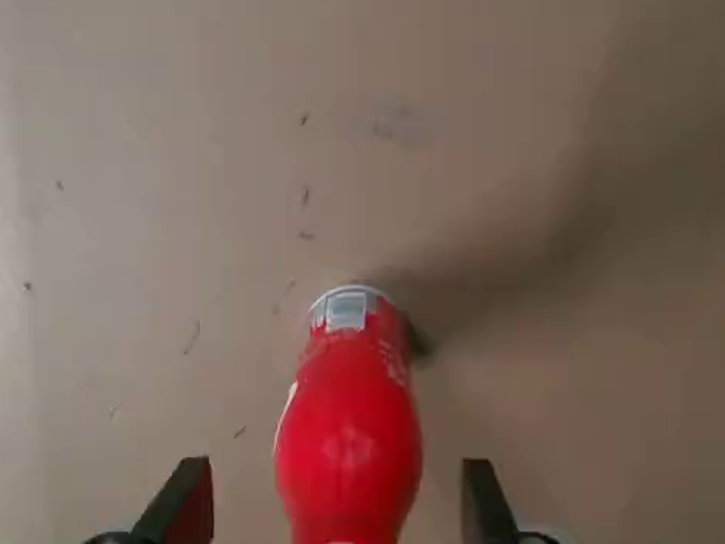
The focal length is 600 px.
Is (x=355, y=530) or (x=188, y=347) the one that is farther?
(x=188, y=347)

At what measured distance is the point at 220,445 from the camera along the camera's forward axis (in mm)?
329

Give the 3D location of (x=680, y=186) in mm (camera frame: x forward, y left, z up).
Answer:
(283, -153, 41)

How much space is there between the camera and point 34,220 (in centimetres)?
29.2

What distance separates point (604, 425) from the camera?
1.059 feet

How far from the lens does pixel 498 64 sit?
268 millimetres

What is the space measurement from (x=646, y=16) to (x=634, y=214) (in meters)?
0.090

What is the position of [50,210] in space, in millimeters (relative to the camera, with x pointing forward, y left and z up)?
(290, 151, 30)

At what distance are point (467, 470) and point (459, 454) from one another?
0.203m

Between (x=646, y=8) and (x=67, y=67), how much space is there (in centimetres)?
26.0

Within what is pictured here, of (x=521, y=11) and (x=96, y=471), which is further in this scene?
(x=96, y=471)

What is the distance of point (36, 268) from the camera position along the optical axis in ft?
0.983

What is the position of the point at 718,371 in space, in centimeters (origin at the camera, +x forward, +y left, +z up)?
(31.2, -18.8, -5.2)

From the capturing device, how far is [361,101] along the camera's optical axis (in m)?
0.274

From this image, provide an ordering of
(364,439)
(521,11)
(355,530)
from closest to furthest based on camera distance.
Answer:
(355,530) < (364,439) < (521,11)

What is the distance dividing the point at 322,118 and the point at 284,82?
0.077 ft

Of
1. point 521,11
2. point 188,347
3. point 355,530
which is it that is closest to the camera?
point 355,530

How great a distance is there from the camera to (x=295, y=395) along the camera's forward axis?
0.704 ft

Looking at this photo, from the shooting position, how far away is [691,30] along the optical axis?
0.262 m

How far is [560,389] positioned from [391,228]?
0.414 ft

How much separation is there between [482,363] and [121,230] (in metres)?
0.193

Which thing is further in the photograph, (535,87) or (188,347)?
(188,347)

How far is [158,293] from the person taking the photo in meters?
0.303
